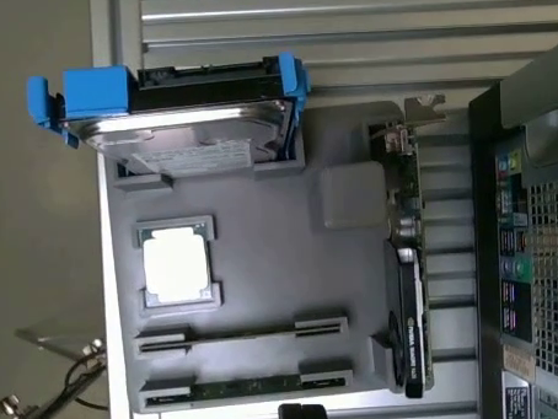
Is a grey parts tray in the frame? Yes or no?
yes
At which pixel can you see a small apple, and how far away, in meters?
The camera can't see the small apple from here.
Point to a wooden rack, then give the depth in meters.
I don't see the wooden rack anywhere in the frame.
Depth reading at the blue bracket at (x=98, y=92)?
The blue bracket at (x=98, y=92) sits 0.193 m from the camera.
